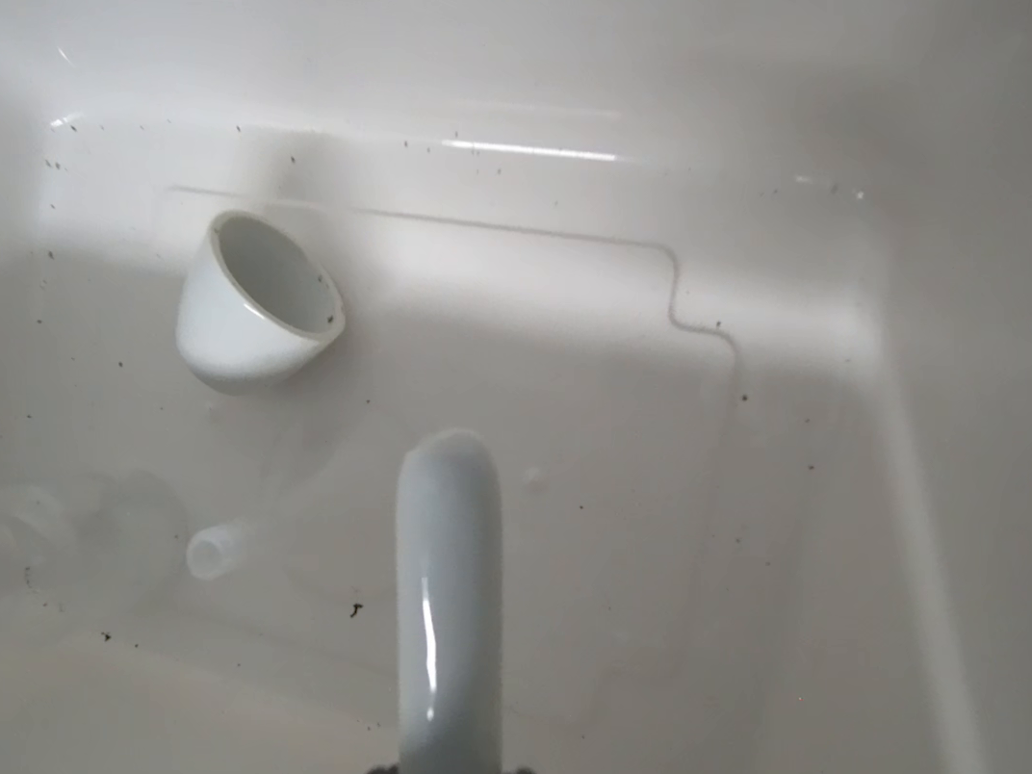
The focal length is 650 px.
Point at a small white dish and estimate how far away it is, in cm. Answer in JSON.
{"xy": [255, 317], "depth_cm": 16.8}
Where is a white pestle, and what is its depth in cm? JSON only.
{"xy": [450, 597], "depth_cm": 8.3}
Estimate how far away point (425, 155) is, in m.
0.192
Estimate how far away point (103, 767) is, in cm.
25.1
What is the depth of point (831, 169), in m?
0.161
